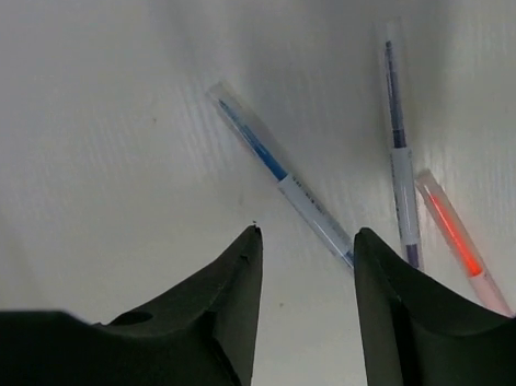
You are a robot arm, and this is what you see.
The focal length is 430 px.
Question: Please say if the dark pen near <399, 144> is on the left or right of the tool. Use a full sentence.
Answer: The dark pen near <399, 144> lies to the gripper's right.

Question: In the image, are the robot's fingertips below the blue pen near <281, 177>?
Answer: Yes.

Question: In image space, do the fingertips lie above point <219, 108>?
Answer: No.

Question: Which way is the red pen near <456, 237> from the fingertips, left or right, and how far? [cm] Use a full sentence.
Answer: The horizontal offset in the image from the tool tip to the red pen near <456, 237> is 7.0 cm right.

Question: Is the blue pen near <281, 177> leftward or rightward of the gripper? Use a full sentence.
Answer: To grasp the blue pen near <281, 177>, the jaws have to slide left.

